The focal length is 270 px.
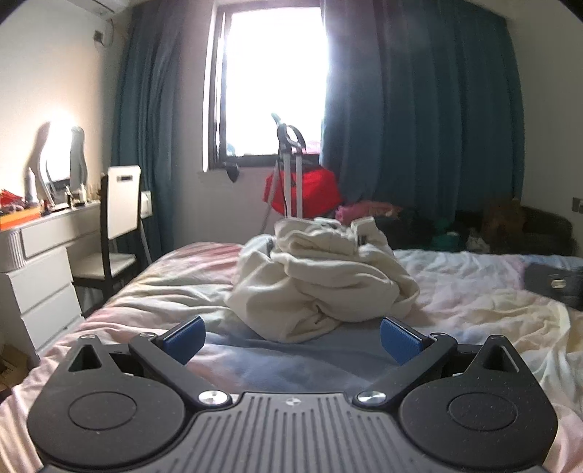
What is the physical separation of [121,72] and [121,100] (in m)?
0.28

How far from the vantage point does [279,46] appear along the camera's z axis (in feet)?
5.13

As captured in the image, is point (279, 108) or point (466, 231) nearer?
point (466, 231)

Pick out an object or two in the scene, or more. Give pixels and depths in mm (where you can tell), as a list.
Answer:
- white dresser (40,262)
- crumpled cream-white garment (321,276): 403 mm
- dark bag (556,285)
- chair (117,233): 1211 mm
- red trolley bag (302,189): 1409 mm
- bed (474,291): 509 mm

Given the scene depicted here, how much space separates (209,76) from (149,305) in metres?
1.89

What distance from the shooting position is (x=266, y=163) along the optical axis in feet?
5.75

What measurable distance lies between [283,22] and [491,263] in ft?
6.70

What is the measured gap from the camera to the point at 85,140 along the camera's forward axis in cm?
135.4

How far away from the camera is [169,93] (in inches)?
62.84

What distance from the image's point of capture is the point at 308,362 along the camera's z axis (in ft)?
1.09

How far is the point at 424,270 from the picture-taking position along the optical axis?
619 mm

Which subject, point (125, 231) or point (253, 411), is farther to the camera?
point (125, 231)

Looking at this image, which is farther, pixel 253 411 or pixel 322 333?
pixel 322 333

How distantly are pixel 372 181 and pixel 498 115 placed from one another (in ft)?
3.89

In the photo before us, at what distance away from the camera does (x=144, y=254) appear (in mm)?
1652

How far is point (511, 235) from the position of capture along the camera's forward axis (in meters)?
1.04

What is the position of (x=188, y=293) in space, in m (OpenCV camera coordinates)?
(-0.201, 0.080, 0.486)

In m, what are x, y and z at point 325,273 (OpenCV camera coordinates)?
(0.046, 0.033, 0.405)
